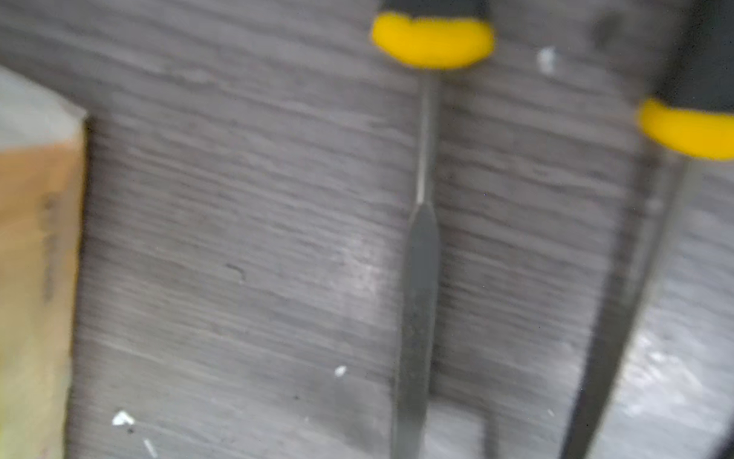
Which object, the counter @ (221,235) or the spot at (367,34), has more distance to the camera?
the counter @ (221,235)
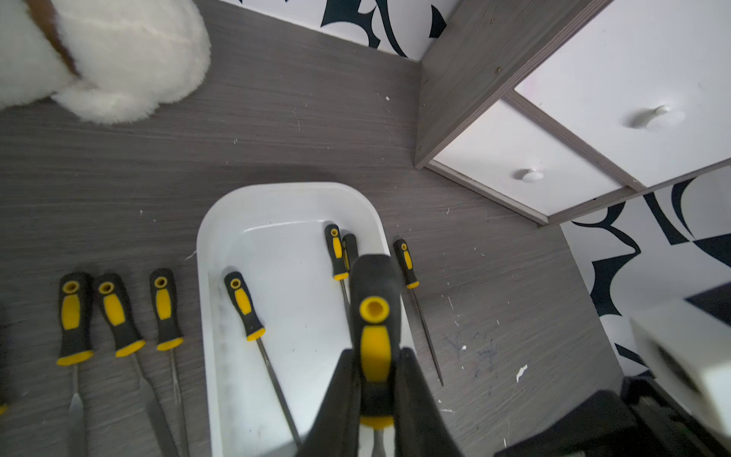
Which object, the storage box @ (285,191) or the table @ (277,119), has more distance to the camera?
the table
